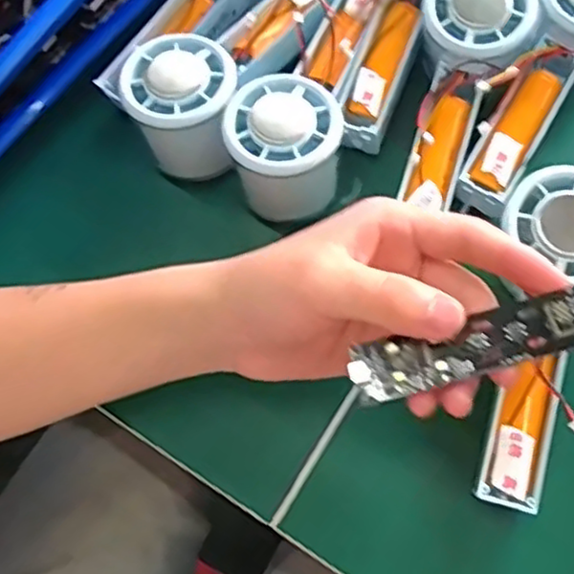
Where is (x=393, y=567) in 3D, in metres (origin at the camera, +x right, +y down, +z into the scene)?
(0.050, 0.128, 0.325)

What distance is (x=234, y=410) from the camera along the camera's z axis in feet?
1.15

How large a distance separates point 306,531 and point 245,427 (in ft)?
0.19

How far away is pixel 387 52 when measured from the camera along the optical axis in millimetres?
369

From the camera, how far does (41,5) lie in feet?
1.20

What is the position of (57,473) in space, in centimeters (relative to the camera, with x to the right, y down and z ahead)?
(-16.2, 13.2, 53.5)

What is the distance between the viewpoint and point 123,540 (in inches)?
20.14

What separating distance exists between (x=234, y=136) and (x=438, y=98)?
11.1cm

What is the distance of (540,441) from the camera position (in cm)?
30.0

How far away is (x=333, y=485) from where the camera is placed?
339 mm

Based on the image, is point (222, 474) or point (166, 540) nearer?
point (222, 474)

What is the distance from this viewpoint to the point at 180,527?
0.54 meters

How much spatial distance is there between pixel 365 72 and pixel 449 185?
0.256 ft

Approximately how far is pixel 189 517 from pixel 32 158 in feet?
0.97

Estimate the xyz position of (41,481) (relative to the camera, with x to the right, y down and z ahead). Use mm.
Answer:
(-173, 138, 535)

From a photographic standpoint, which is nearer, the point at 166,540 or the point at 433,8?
the point at 433,8

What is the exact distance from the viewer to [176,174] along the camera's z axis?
38.9cm

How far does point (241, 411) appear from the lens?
0.35 m

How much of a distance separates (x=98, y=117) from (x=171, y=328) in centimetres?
17.5

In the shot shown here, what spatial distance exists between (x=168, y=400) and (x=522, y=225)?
0.19 metres
